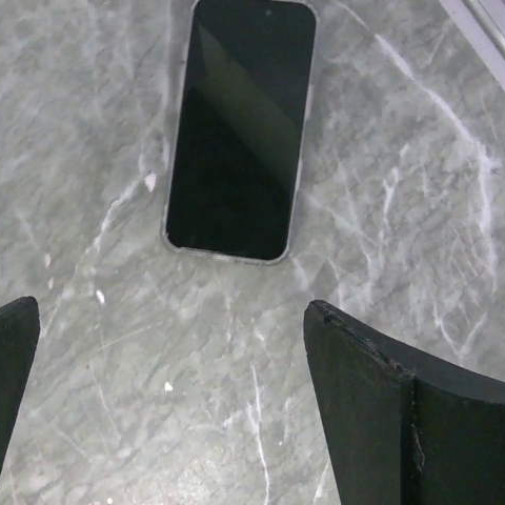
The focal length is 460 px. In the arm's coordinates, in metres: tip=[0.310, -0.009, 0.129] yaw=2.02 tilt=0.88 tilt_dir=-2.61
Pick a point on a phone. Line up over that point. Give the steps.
Phone: at (249, 55)
Spot straight below the gripper: (199, 283)
Offset right in the image ≈ 0.030 m
Offset up in the image ≈ 0.129 m
Image right, in the arm's axes = (cos(yaw), sin(yaw)) = (cos(2.02), sin(2.02)) = (-0.434, 0.901)
Image up, in the arm's axes = (-sin(yaw), cos(yaw)) = (-0.901, -0.434)
Move = offset right × image right + offset up × image up = 0.030 × (-0.434, 0.901) + 0.129 × (-0.901, -0.434) = (-0.129, -0.029) m
New position = tip + move = (0.310, -0.009) + (-0.129, -0.029) = (0.181, -0.038) m
Distance to move = √((-0.129)² + (-0.029)²) = 0.132 m
Already lined up (within 0.02 m)? 0.132 ≥ 0.02, so no
